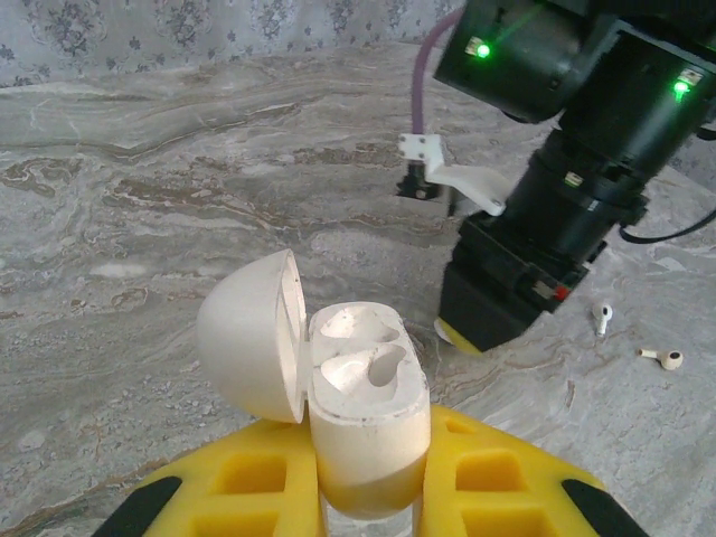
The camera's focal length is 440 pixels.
### how far away is point (197, 152) from the camera in this shot
(A) 39 cm
(B) 78 cm
(A) 39 cm

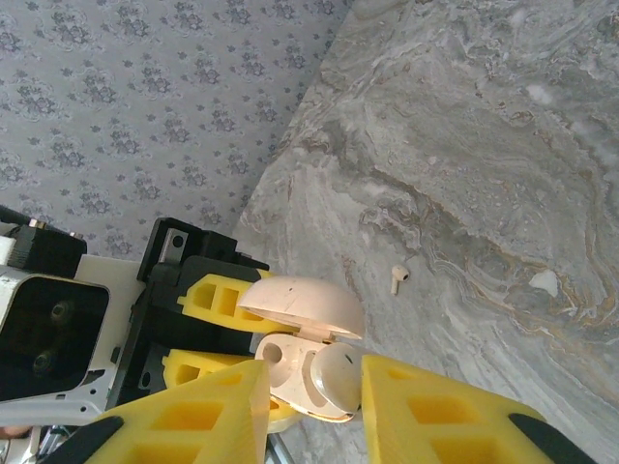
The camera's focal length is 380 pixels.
### how far away is point (309, 225) from the camera in this shot
(A) 82 cm
(B) 55 cm
(B) 55 cm

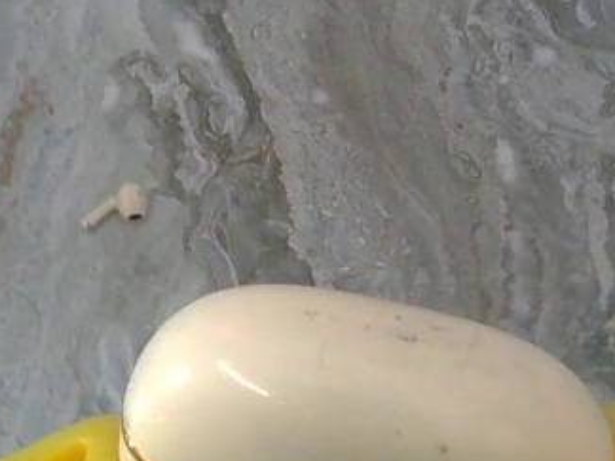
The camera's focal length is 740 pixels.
### how far away is point (335, 376) from the camera in this shot
(A) 7 cm
(B) 3 cm
(A) 7 cm

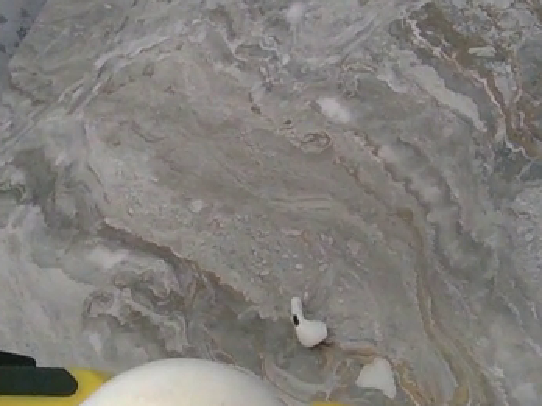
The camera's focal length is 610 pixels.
### how far away is point (340, 198) from the camera in this shot
(A) 11 cm
(B) 20 cm
(C) 37 cm
(D) 69 cm
(C) 37 cm

